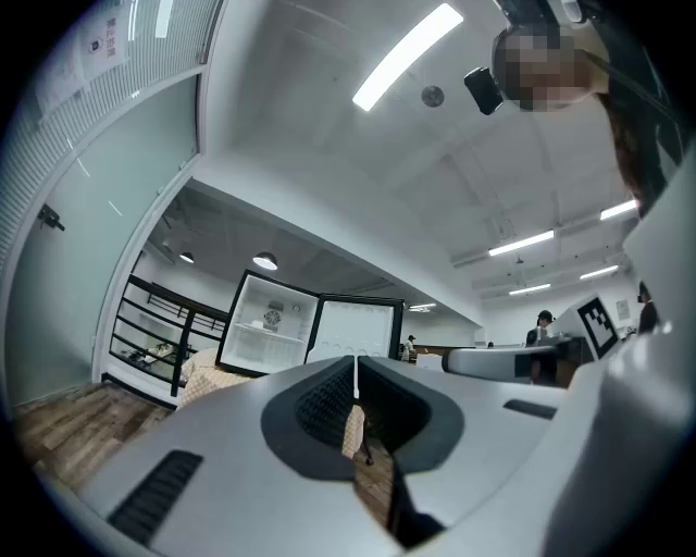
Quick one: depth of the surface at (330,149)? Roughly is fine. Answer in a sentence.
Answer:
The estimated depth of the surface at (330,149) from the camera is 2.1 meters.
What is the Euclidean distance between the surface at (450,235) and the surface at (431,192)? Roughly is fine. Answer in a sentence.
Answer:
The Euclidean distance from the surface at (450,235) to the surface at (431,192) measures 1.2 meters.
quick check: the surface at (493,332) or the surface at (226,334) closer to cam? Answer in a sentence.
Answer:
The nearer to the camera, of the surface at (493,332) and the surface at (226,334), is the surface at (226,334).
Which one is closer up, the surface at (431,192) or the surface at (450,235)? Answer in a sentence.
Answer:
The surface at (431,192) and the surface at (450,235) differ in depth, and the closer of them is the surface at (431,192).
